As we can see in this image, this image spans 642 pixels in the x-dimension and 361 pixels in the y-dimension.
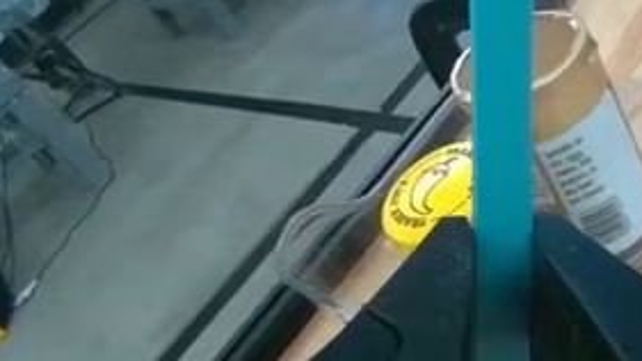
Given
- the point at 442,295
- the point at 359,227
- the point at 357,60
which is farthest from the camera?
the point at 357,60

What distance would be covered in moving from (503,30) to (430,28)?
0.47 m

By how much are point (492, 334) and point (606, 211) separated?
216 mm

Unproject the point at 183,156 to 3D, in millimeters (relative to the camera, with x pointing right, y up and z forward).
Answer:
(-508, 100, 2954)

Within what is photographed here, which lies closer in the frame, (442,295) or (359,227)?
(442,295)

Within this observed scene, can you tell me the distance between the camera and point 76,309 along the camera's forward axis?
2531 millimetres

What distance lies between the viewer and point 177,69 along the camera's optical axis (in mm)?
3752

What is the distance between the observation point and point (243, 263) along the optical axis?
217.6cm

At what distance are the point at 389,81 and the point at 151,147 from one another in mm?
1167

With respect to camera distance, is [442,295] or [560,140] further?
[560,140]

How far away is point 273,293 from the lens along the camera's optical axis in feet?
1.41

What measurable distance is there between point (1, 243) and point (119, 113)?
82.8cm

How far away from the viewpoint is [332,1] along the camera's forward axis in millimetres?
3337

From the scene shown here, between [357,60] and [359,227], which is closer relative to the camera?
[359,227]

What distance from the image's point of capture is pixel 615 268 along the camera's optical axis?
0.08m

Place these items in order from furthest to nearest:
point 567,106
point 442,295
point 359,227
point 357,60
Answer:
point 357,60, point 359,227, point 567,106, point 442,295

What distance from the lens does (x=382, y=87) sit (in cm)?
247.9

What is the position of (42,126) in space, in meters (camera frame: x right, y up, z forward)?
(-1.107, 0.228, 3.195)

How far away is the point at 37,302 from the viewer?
106.63 inches

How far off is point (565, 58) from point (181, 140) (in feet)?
9.47

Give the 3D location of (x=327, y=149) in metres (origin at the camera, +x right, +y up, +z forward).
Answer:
(0.031, 0.102, 2.379)

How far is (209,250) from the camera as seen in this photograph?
91.91 inches
